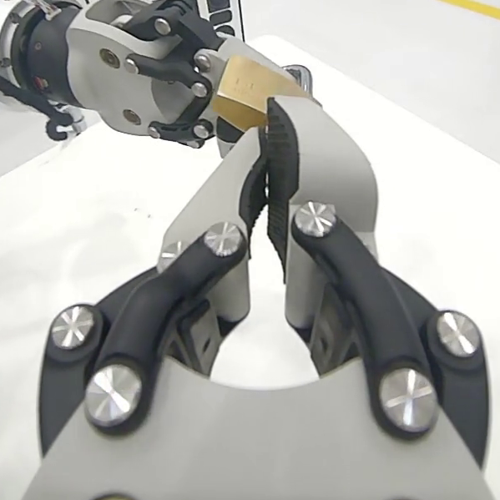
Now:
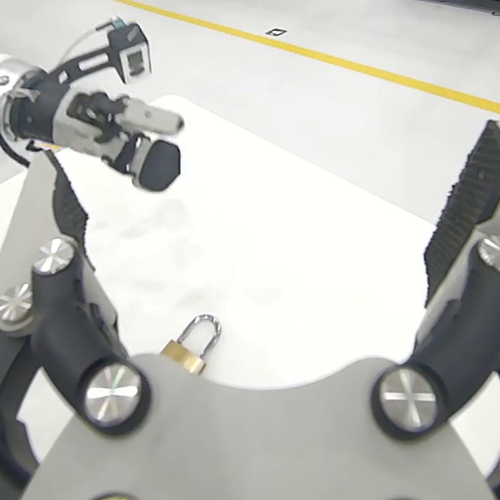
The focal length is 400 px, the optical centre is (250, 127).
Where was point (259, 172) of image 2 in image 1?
[368, 135]
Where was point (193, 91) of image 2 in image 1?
[282, 28]
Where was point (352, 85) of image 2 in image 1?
[465, 27]
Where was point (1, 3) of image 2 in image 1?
out of view
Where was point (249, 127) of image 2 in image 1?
[341, 70]
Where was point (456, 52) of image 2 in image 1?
out of view
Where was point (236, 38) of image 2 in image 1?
out of view
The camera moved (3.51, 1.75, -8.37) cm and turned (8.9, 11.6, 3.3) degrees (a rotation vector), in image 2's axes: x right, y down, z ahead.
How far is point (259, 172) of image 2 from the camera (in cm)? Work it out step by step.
Same point in image 1: (368, 135)
Lens distortion: small
Without the rotation = (368, 135) rotated by (-8.9, -11.6, -3.3) degrees = (287, 192)
Disparity in x = 287 - 259 = 28 px
Pixels from centre = 287 - 250 = 37 px
Depth = (focal length × move right - pixels from centre × move ahead) / disparity = (400 × 3.51 - 37 × (-8.37)) / 28 = (1404 - (-309.69)) / 28 = 1713.69 / 28 = 61.2 cm
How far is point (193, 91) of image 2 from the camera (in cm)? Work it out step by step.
Same point in image 1: (282, 28)
Lens distortion: small
Without the rotation = (282, 28) rotated by (-8.9, -11.6, -3.3) degrees = (197, 92)
Disparity in x = 197 - 193 = 4 px, too small to triangulate
Depth by eye ≈ 233.5 cm
